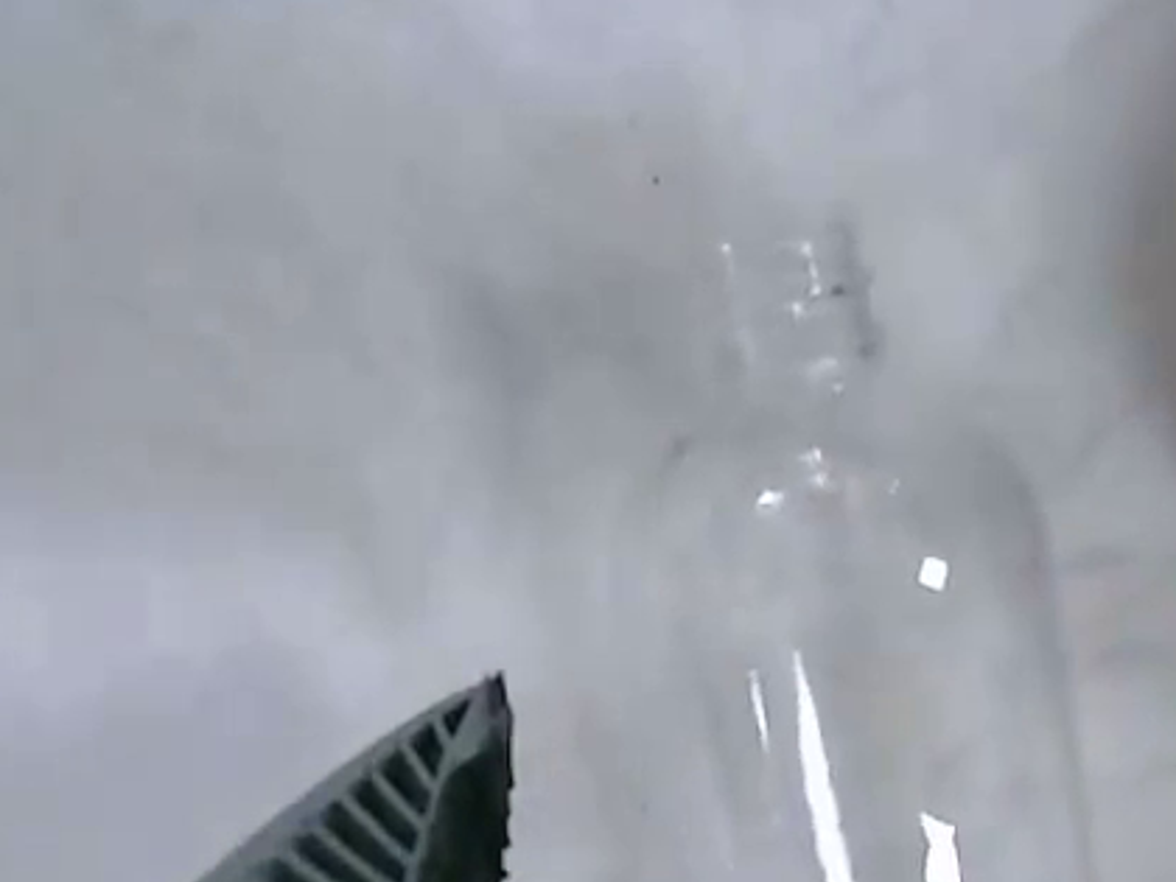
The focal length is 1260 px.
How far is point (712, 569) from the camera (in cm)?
14.9
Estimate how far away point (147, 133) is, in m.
0.13
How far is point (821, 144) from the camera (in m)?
0.14
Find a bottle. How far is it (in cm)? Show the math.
Pixel: (835, 625)
Edges: (651, 743), (1065, 689)
Apparent span = √((1065 − 651)² + (743 − 689)²) = 418 px
Real span ≈ 5.2 cm
Depth = focal length × real span ÷ apparent span = 1260 × 5.2 ÷ 418 = 15.7 cm
